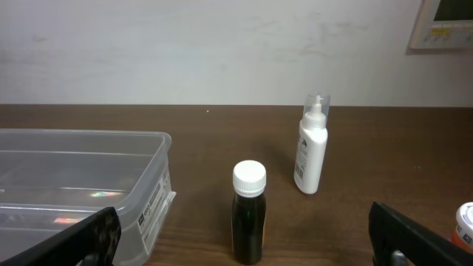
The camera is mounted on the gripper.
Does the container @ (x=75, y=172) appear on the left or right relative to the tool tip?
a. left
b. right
a
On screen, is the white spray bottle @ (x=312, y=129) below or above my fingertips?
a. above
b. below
a
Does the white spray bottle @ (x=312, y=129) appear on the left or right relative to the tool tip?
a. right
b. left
a
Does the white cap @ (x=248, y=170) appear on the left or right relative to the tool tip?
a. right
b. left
a
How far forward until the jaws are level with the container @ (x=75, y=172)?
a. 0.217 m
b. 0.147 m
a
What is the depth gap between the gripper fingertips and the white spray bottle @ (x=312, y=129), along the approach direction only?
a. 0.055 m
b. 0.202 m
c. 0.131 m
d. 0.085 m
b
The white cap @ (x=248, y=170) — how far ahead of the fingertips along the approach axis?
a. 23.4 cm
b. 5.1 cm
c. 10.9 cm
c
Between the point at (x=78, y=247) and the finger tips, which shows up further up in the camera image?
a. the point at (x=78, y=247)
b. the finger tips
b
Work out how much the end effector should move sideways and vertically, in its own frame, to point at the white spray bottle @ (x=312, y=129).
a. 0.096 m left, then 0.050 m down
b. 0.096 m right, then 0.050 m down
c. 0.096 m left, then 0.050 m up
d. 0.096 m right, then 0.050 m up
b
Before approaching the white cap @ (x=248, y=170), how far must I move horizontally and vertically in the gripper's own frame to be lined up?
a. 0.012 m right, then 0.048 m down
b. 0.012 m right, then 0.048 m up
a
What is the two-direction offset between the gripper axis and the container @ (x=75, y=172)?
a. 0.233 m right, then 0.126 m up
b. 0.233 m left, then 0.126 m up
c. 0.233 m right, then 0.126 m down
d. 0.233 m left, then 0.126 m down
d
